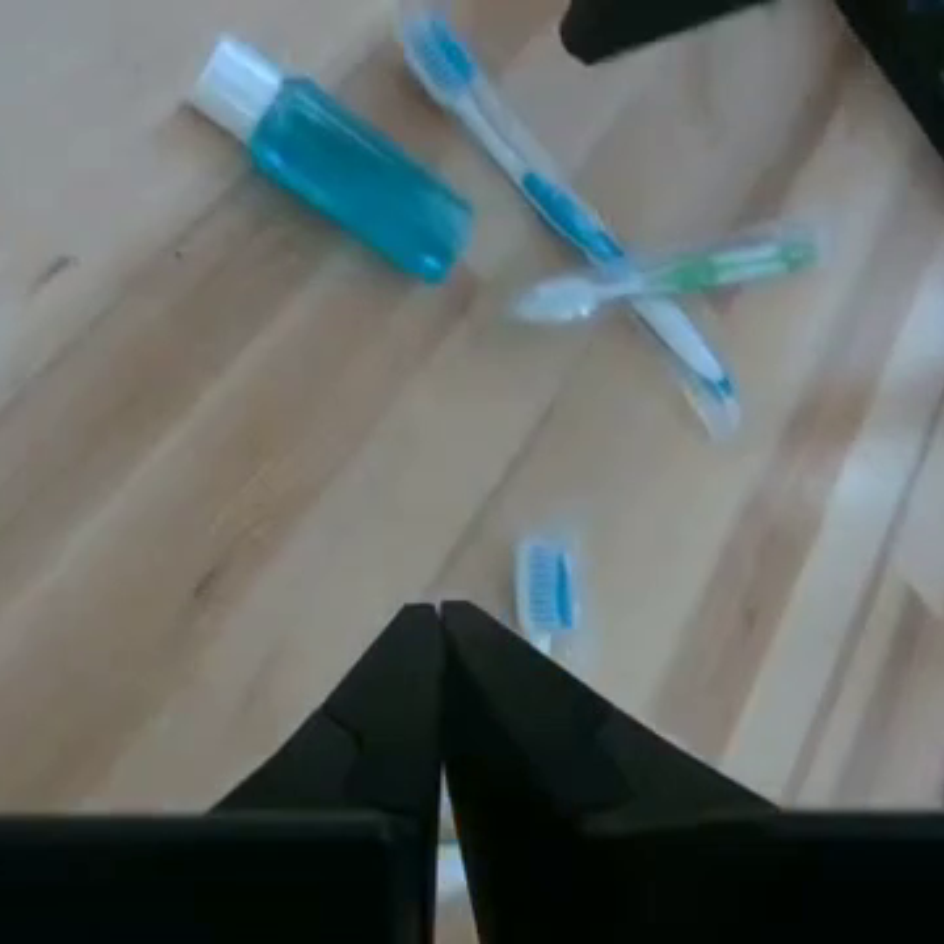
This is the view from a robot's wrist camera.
Please work out how wide the small blue bottle is.
A. 3.0 cm
B. 4.9 cm
C. 8.2 cm
D. 1.8 cm
Answer:
A
Ignore everything else; how wide is the white cap?
A. 2.0 cm
B. 3.2 cm
C. 5.3 cm
D. 8.7 cm
Answer:
A
Actual length of the small blue bottle, please.
A. 25.8 cm
B. 15.1 cm
C. 5.1 cm
D. 8.8 cm
Answer:
D
Work out how far the white cap is from the camera's viewpoint.
A. 23.6 cm
B. 47.5 cm
Answer:
A
